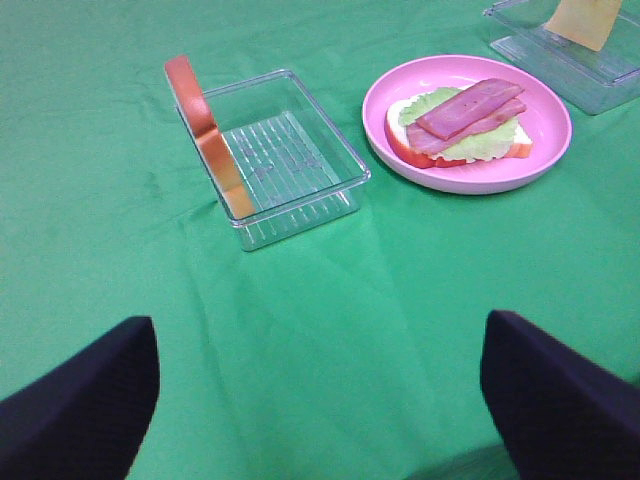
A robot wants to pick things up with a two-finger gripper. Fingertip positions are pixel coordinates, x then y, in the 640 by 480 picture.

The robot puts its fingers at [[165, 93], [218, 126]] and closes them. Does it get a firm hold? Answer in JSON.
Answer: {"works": false, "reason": "off_balance"}

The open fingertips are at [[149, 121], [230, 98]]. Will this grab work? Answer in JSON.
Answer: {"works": true}

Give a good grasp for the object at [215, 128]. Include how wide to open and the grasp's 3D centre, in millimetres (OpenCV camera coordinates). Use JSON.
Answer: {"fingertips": [[314, 159], [355, 143]], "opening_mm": 47, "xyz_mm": [17, -68, 500]}

